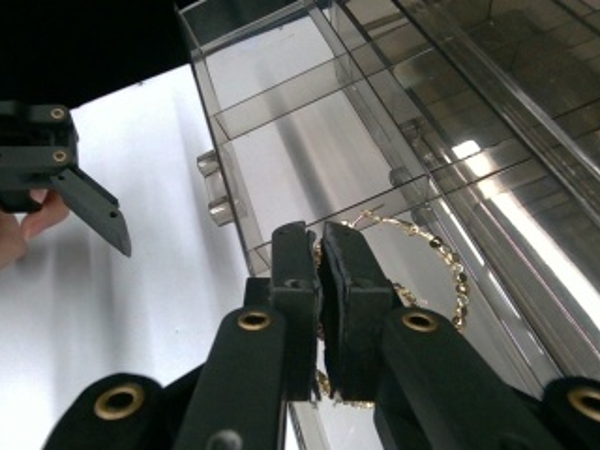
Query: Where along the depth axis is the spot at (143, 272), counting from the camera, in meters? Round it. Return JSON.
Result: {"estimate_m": 0.25}
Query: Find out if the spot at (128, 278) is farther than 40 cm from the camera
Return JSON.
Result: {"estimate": false}
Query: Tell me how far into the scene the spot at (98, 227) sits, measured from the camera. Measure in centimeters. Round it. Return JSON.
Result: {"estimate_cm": 17}
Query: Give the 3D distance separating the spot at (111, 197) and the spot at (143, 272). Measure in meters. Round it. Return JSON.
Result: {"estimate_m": 0.09}
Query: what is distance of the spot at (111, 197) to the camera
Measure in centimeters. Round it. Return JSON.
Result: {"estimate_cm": 17}
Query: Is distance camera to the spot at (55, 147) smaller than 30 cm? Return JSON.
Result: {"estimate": true}
